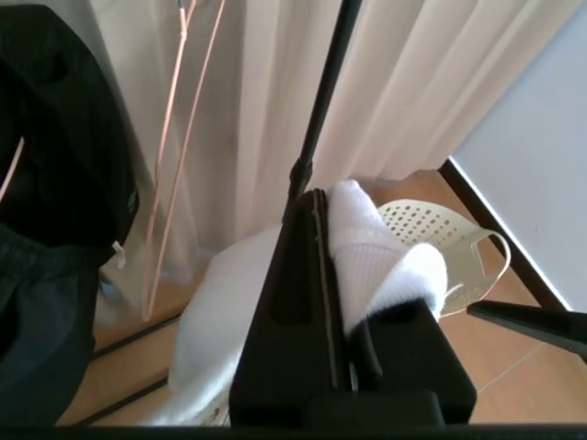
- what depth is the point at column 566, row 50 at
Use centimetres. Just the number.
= 112.3
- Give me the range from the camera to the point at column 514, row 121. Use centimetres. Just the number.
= 135.7
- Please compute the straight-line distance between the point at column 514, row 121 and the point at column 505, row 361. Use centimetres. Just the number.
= 84.2
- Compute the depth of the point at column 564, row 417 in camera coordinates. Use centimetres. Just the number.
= 133.2
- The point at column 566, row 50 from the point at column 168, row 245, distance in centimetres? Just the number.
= 125.4
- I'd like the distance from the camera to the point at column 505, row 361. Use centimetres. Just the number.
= 140.4
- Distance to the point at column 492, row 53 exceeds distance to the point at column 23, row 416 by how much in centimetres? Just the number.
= 62.1
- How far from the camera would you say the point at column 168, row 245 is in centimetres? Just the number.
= 110.9
